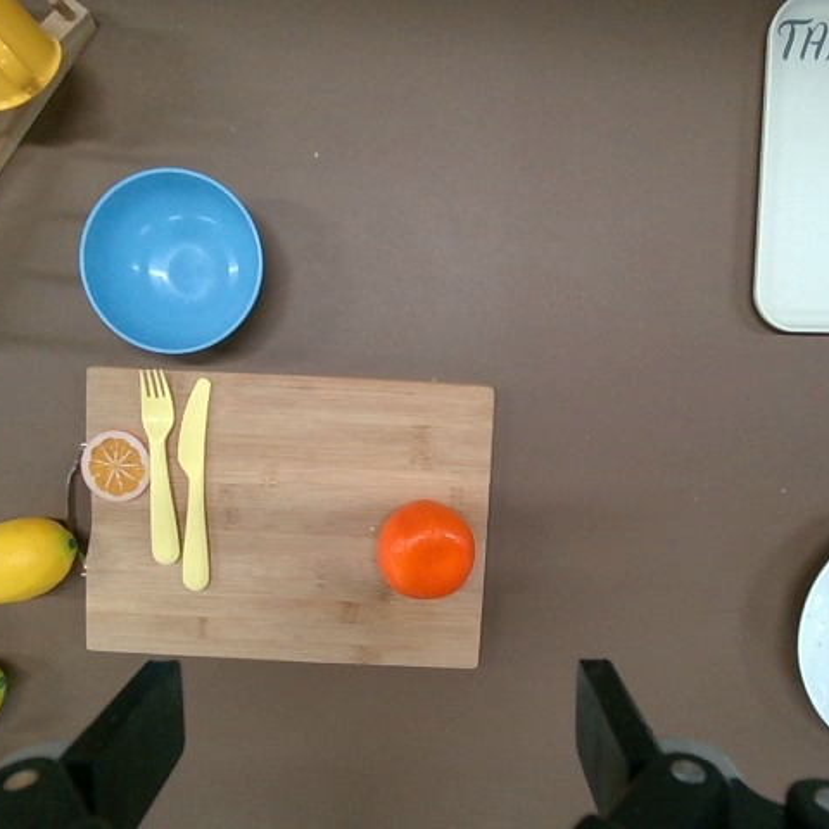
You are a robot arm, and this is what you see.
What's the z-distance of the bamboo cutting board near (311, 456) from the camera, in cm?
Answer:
Roughly 54.6 centimeters
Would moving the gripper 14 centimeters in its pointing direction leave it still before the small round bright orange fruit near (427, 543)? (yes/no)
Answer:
Yes
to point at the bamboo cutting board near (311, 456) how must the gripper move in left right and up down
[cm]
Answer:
8.1 centimeters left, 0.0 centimeters up
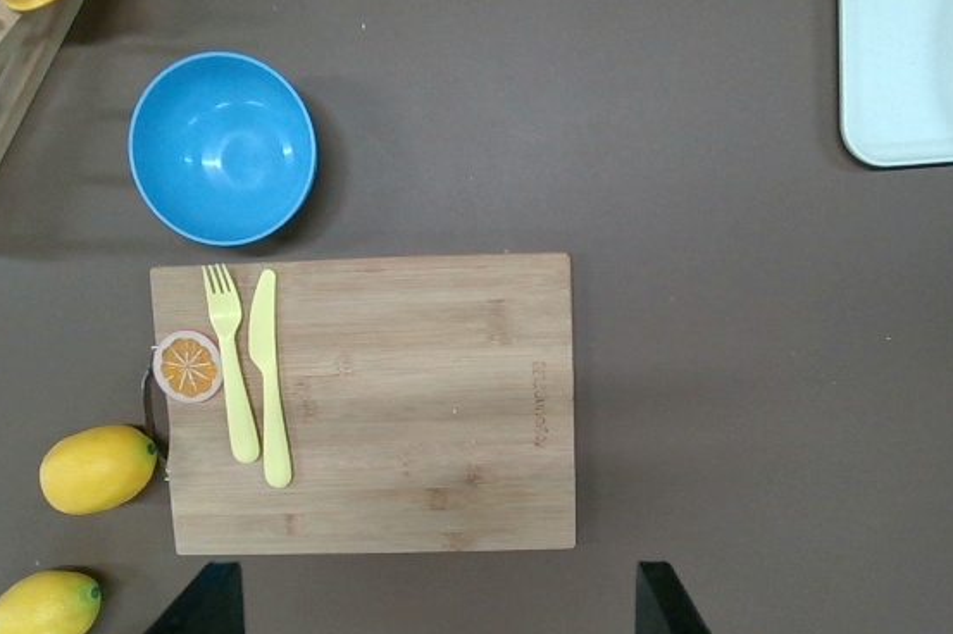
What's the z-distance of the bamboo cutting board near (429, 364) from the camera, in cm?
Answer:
Roughly 52.6 centimeters
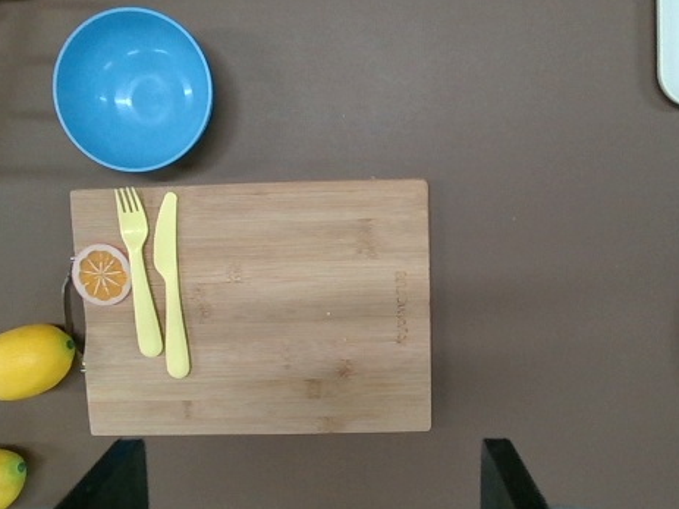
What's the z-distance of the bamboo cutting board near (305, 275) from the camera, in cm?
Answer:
Roughly 52.7 centimeters
